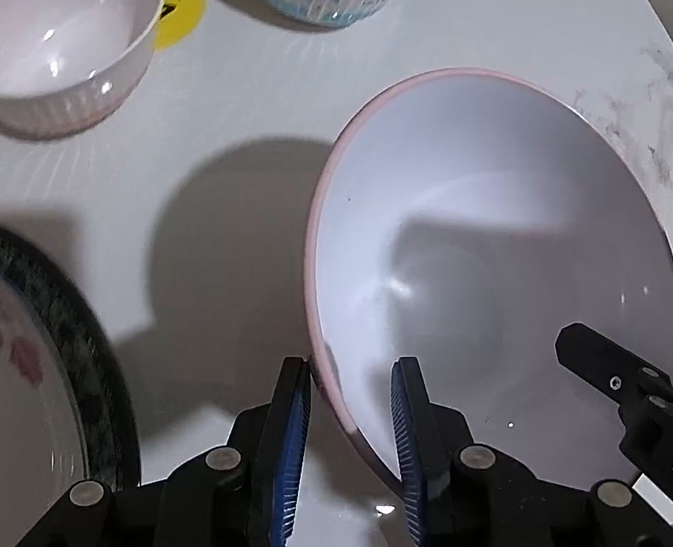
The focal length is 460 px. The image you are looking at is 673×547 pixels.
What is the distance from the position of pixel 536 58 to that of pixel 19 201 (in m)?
0.407

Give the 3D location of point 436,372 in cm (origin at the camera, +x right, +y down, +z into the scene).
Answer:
(4.1, 4.1, 18.1)

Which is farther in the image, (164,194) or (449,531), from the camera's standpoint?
(164,194)

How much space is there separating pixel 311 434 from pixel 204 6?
0.274 metres

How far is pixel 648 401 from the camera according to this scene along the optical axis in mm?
98

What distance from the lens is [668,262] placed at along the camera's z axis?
14.7cm

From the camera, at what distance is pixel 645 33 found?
0.467m

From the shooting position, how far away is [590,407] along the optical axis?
15.6 cm

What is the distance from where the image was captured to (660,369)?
14.2 cm

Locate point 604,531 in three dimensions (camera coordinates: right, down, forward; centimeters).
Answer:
(4.3, 4.2, 5.6)

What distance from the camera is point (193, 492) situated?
0.227 feet

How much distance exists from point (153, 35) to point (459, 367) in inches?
8.20

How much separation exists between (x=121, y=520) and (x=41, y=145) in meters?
0.219

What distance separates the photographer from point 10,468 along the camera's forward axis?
15.2 centimetres

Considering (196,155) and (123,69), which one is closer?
(123,69)

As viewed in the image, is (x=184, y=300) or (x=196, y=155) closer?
(x=184, y=300)

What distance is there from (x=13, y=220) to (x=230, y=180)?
4.73 inches

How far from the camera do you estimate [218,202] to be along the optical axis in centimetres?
22.7

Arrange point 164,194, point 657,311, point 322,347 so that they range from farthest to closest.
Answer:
point 164,194, point 657,311, point 322,347

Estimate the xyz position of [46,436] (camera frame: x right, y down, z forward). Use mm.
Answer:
(-123, 70, 156)

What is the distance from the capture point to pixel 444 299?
0.189 meters

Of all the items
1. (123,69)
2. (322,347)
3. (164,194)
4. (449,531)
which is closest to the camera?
(449,531)

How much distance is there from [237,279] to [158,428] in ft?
0.265
